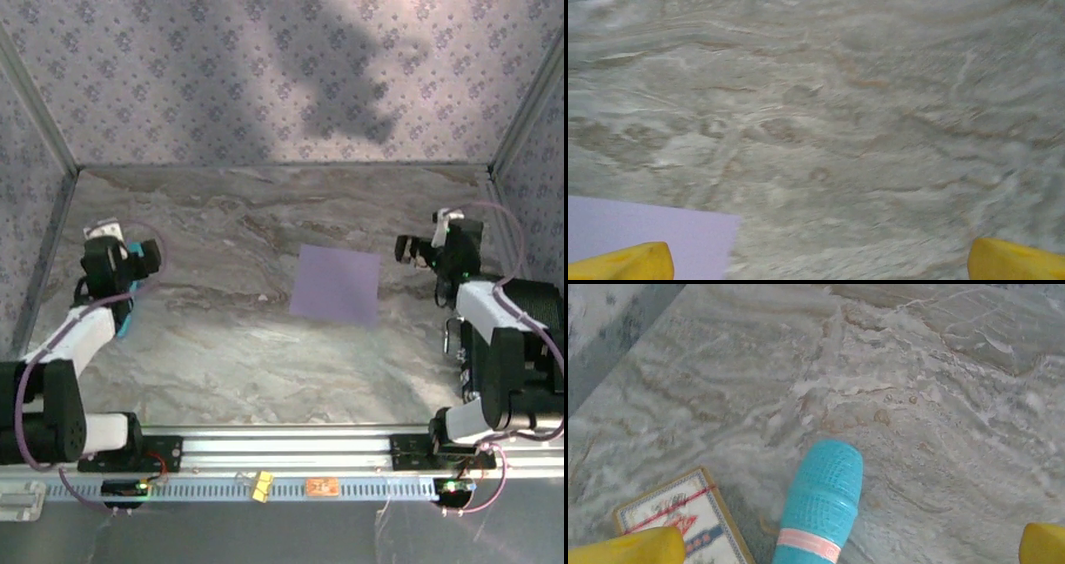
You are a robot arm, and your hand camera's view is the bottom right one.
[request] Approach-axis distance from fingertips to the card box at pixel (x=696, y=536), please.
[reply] 0.078m more.
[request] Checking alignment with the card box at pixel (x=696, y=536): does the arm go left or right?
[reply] Hmm, left.
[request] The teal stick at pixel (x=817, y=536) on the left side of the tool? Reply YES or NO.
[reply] YES
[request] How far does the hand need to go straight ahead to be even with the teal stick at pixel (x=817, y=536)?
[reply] Close to 0.068m.
